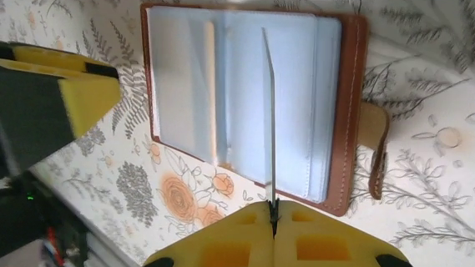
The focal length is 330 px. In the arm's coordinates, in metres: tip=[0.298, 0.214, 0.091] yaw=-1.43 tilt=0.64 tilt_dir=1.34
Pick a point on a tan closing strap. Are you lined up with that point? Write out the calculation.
Tan closing strap: at (373, 127)
Going straight down, the gripper lands at: (364, 137)
Offset right in the picture ≈ 0.004 m
Offset up in the picture ≈ 0.006 m
Picture right, in the arm's axes = (cos(yaw), sin(yaw)) = (cos(-1.43), sin(-1.43)) = (0.140, -0.990)
Picture up, in the arm's axes = (-sin(yaw), cos(yaw)) = (0.990, 0.140)
Move = offset right · picture right + offset up · picture up = 0.004 · (0.140, -0.990) + 0.006 · (0.990, 0.140) = (0.006, -0.003) m
Goal = tip + move = (0.298, 0.214) + (0.006, -0.003) = (0.304, 0.211) m
Length of the move = √(0.006² + (-0.003)²) = 0.007 m
Lined up (within 0.02 m)? 0.007 < 0.02, so yes
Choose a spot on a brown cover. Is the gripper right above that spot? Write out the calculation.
Brown cover: at (355, 31)
Going straight down, the gripper lands at: (364, 137)
Offset right in the picture ≈ -0.005 m
Offset up in the picture ≈ 0.050 m
Picture right, in the arm's axes = (cos(yaw), sin(yaw)) = (cos(-1.43), sin(-1.43)) = (0.140, -0.990)
Picture up, in the arm's axes = (-sin(yaw), cos(yaw)) = (0.990, 0.140)
Move = offset right · picture right + offset up · picture up = -0.005 · (0.140, -0.990) + 0.050 · (0.990, 0.140) = (0.049, 0.012) m
Goal = tip + move = (0.298, 0.214) + (0.049, 0.012) = (0.347, 0.226) m
Length of the move = √(0.049² + 0.012²) = 0.050 m
Lined up (within 0.02 m)? 0.050 ≥ 0.02, so no
